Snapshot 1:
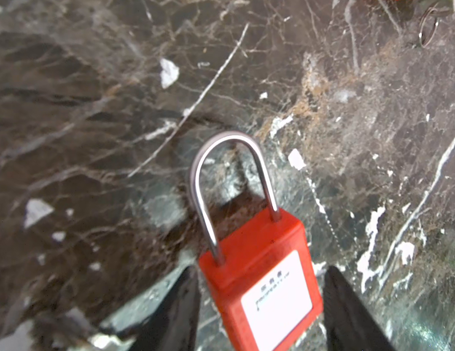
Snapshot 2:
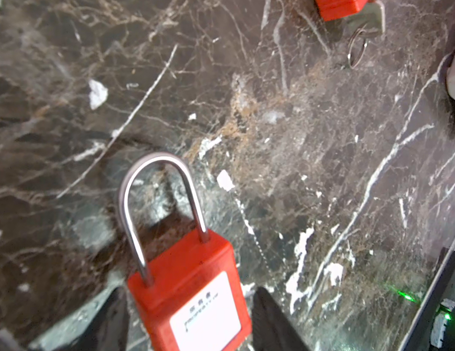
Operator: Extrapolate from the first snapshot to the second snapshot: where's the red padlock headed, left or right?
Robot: Left
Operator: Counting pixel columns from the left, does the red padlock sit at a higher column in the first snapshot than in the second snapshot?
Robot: Yes
